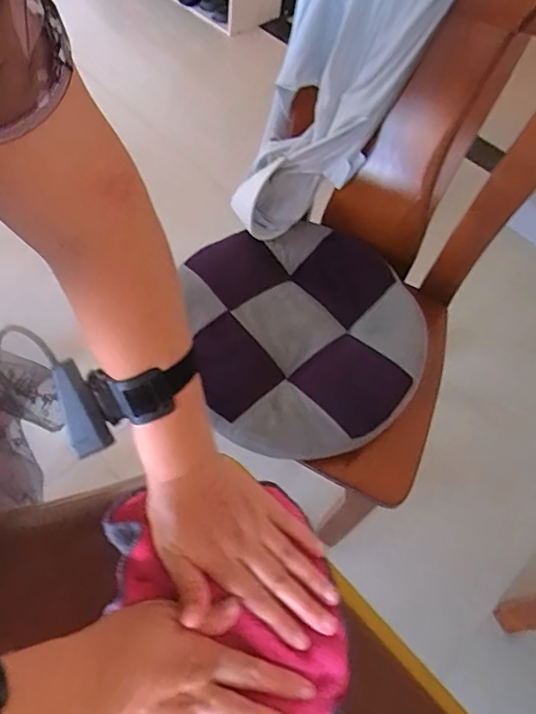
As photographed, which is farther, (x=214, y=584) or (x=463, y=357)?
(x=463, y=357)

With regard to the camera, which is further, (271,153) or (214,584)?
(271,153)

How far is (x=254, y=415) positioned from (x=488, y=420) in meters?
0.698

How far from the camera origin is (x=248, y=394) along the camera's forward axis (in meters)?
0.805

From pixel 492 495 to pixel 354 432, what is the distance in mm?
561

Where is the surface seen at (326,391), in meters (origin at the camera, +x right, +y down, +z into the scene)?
(0.086, 0.051, 0.825)

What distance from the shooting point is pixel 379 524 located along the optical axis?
110.3 centimetres

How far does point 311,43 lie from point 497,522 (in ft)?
3.246

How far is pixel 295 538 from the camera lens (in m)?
0.430

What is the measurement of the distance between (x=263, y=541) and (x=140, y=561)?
0.093m

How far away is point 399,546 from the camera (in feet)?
3.583

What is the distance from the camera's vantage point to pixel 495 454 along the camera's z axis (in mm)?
1243

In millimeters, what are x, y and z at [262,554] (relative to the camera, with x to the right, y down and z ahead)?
(-6, 147, 411)

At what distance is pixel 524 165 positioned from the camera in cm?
82.0

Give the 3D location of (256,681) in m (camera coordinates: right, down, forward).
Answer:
(-0.009, 0.215, 0.373)

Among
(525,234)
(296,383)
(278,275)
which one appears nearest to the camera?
(296,383)

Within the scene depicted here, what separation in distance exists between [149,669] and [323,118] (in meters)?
0.790

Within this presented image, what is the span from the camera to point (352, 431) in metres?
0.796

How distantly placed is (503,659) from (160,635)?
1061 mm

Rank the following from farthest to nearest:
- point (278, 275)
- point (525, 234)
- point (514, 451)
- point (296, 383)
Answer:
point (525, 234) > point (514, 451) > point (278, 275) > point (296, 383)

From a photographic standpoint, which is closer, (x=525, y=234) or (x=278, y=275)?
(x=278, y=275)

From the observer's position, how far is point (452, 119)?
0.786 metres

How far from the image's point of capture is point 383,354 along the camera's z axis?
2.833ft
